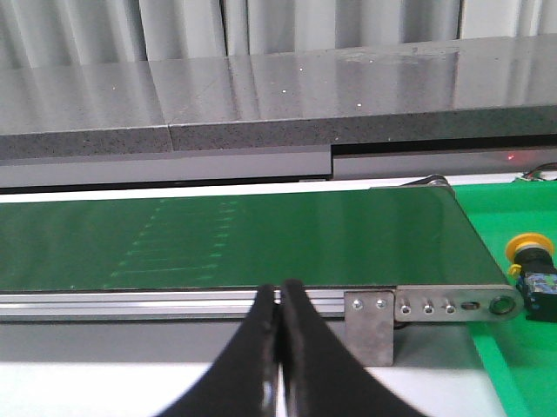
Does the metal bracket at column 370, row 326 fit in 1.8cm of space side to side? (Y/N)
N

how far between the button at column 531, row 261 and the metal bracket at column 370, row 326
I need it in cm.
16.5

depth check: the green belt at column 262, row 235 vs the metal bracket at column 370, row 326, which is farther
green belt

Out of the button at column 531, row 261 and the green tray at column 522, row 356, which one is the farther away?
button

